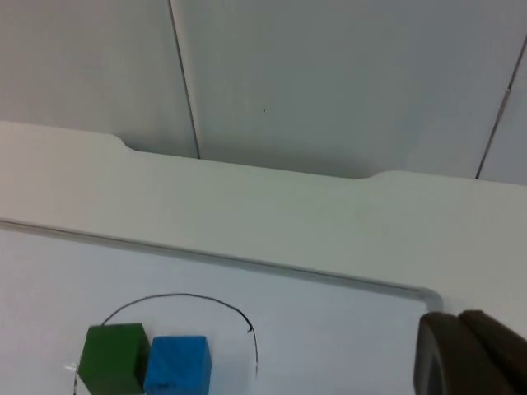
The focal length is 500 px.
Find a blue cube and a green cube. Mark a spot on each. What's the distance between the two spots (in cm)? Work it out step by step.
Blue cube: at (177, 364), depth ≈ 44.0 cm
Green cube: at (116, 358), depth ≈ 44.7 cm
Offset across the image ≈ 5.5 cm
Depth offset = 44.7 - 44.0 = 0.7 cm
Total distance = sqrt(offset across the image^2 + depth offset^2) = sqrt(5.5^2 + 0.7^2) = 5.5 cm
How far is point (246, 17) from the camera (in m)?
0.585
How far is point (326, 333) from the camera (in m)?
0.513
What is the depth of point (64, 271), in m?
0.584
